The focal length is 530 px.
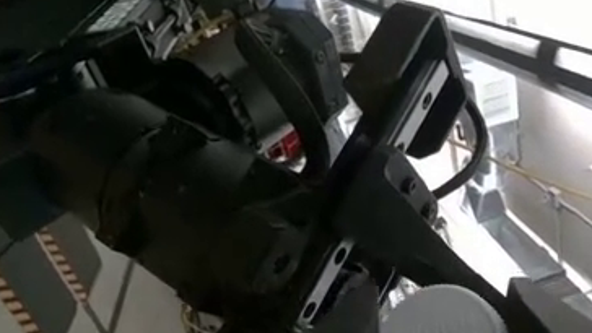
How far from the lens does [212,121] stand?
0.246m

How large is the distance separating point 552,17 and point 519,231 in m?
1.859

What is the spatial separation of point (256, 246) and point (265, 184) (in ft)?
0.078

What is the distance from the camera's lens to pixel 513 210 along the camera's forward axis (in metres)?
4.064

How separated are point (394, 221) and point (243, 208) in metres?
0.052

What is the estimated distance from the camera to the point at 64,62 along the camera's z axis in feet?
0.842

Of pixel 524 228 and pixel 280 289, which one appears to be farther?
pixel 524 228

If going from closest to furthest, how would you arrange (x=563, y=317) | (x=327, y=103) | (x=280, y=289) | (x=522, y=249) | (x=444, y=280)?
(x=563, y=317) → (x=444, y=280) → (x=280, y=289) → (x=327, y=103) → (x=522, y=249)

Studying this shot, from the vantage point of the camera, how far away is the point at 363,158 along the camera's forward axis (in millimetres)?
161

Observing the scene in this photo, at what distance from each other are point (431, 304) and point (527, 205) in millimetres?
4105

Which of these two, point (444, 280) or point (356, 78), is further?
point (356, 78)

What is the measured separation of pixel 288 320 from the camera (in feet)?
0.536

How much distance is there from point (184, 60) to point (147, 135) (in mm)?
56

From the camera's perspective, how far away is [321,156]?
0.604ft

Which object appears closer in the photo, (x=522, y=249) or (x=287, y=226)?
(x=287, y=226)

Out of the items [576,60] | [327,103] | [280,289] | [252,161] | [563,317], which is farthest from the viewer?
[576,60]

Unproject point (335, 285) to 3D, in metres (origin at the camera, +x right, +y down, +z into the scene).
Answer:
(0.013, 0.039, 0.171)

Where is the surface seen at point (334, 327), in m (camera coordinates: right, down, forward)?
(0.006, 0.026, 0.082)

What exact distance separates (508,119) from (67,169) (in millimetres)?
3713

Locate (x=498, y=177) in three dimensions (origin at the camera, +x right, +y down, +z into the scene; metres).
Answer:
(1.627, 0.086, 4.071)

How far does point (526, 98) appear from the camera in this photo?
133.82 inches

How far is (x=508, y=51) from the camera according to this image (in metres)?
2.004

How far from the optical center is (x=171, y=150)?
202 mm
